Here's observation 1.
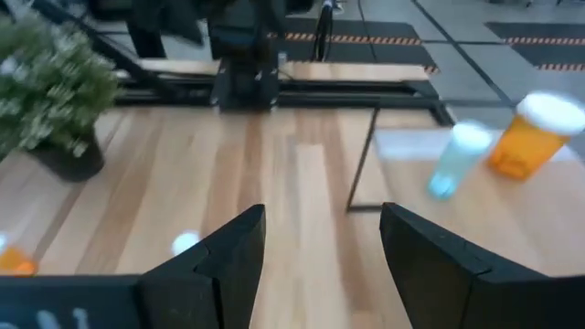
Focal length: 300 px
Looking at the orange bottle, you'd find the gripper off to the left in this shot.
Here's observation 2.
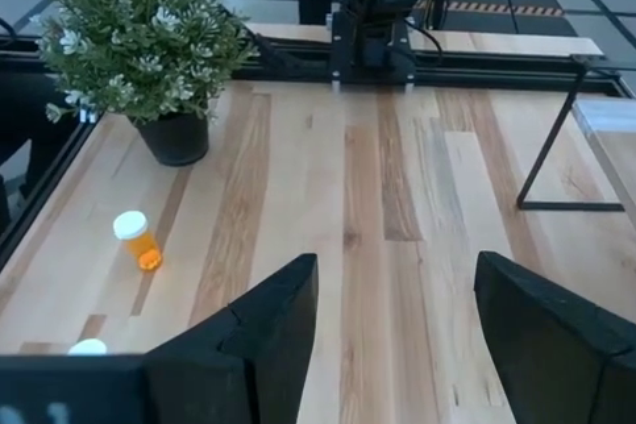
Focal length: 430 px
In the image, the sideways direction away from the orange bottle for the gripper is right.
